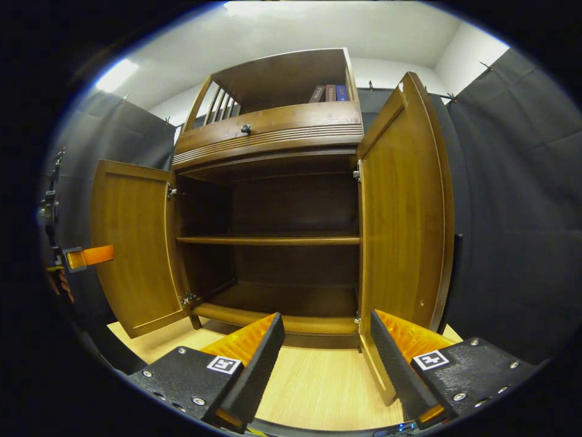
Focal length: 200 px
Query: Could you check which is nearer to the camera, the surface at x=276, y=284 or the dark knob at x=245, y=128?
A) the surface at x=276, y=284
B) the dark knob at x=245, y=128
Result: B)
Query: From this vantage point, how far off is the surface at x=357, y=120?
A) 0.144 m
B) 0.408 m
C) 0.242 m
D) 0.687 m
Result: B)
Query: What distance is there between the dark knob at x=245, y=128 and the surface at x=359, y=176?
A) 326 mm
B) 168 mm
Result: A)
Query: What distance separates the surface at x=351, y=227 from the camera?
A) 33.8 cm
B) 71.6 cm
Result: B)
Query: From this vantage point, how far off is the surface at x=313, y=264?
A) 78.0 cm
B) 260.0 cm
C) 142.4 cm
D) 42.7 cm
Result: A)
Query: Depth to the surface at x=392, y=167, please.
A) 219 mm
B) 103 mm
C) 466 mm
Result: A)
